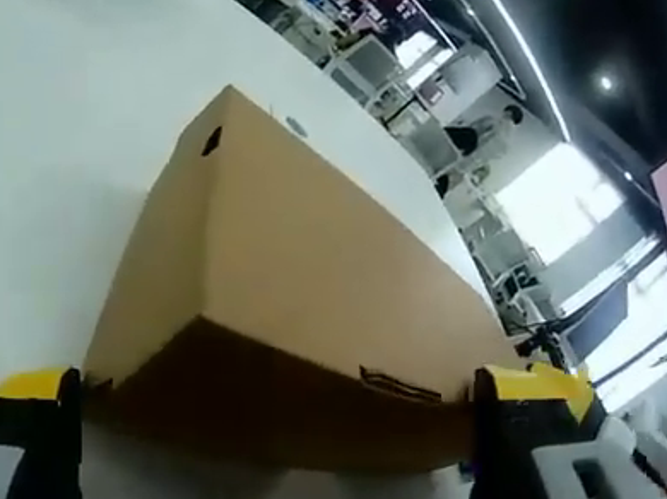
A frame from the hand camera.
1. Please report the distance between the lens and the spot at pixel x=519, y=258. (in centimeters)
361.3 centimeters.
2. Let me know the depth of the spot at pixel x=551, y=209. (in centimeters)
445.7 centimeters.
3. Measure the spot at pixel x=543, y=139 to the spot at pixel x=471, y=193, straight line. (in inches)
83.3 inches.
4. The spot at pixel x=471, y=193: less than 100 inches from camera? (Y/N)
N.
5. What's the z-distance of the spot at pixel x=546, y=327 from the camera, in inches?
33.3 inches.
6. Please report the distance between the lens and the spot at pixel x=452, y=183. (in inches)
137.8 inches.
